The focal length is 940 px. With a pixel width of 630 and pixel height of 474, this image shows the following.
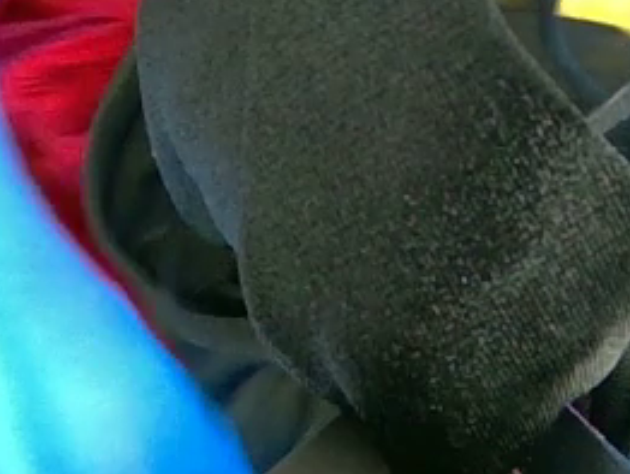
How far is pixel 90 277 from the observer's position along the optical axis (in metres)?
0.376

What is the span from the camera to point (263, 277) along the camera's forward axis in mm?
100

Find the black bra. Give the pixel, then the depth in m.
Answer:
(397, 200), 0.095 m

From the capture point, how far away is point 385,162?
0.097 metres

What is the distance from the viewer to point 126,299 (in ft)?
1.233

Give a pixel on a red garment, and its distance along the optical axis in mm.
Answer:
(61,32), 326 mm

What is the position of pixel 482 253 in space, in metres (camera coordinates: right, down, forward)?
(0.016, 0.002, 0.090)

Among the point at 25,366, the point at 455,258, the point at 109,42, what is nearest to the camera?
the point at 455,258

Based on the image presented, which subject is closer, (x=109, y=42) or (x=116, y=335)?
(x=109, y=42)

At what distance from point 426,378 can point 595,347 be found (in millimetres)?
17

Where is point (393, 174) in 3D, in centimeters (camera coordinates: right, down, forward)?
(0.8, -0.6, 9.6)

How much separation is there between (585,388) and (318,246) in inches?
1.21

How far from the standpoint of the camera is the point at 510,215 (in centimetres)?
9.1

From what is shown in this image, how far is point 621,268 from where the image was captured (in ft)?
0.292

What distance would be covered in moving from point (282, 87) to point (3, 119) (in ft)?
0.857

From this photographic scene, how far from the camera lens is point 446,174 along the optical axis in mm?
94

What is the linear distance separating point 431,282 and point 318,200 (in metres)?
0.015

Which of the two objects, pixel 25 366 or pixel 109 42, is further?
pixel 25 366

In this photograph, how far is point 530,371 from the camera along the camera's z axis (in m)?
0.089
